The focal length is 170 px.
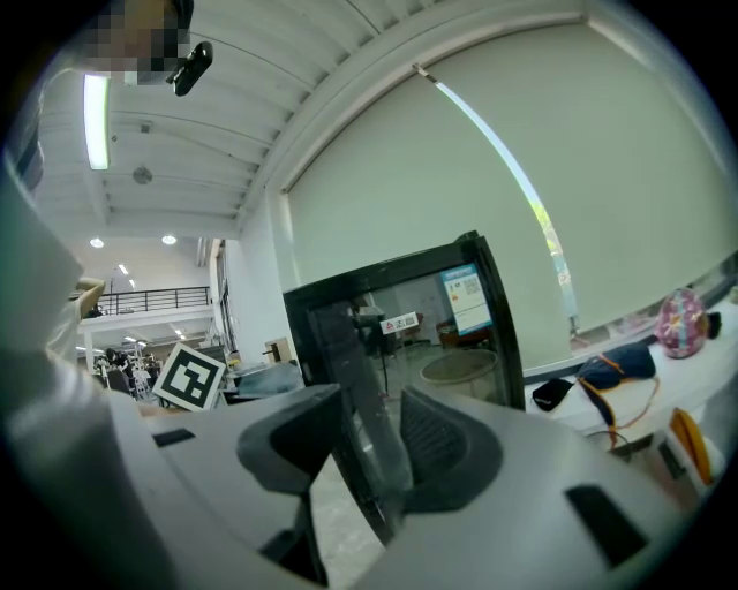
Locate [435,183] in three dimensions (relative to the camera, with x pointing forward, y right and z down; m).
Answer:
(0.813, 0.353, -0.613)

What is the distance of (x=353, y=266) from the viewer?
3.910 feet

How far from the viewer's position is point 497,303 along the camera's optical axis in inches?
10.59

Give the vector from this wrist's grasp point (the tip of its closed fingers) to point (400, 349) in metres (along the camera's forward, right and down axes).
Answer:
(0.166, 0.057, 0.033)

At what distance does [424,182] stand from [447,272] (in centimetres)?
83.7

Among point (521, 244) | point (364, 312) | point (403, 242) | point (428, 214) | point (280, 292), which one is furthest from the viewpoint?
point (280, 292)

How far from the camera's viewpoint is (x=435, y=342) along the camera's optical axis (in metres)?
0.271

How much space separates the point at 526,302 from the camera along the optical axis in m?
0.631

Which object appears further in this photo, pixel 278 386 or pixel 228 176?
pixel 228 176

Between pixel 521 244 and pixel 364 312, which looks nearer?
pixel 364 312

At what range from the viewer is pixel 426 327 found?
274 mm

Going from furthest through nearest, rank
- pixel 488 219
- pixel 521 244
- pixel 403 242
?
pixel 403 242 > pixel 488 219 > pixel 521 244

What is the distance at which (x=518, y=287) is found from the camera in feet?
2.127

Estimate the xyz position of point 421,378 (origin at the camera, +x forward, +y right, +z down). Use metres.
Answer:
(0.267, 0.085, 0.136)

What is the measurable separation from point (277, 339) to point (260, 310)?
0.494m

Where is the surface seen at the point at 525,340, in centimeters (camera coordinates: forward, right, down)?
(64.2, 72.6, 20.5)

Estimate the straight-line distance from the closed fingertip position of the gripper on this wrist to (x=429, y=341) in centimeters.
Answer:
19.7

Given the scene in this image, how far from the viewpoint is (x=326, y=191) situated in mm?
1297

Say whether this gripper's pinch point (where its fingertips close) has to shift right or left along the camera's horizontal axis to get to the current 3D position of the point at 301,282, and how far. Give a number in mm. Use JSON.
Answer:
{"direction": "left", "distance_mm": 645}

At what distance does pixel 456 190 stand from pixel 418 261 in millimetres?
766

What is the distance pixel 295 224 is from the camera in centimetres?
159.0

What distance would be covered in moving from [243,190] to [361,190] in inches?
70.96

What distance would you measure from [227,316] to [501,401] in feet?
19.740

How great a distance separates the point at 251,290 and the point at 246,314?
49.0 cm

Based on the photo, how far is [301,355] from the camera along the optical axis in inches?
10.86

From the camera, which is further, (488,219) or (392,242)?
(392,242)

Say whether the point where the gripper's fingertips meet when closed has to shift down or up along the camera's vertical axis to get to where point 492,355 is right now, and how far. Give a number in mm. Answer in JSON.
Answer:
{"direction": "down", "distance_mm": 51}
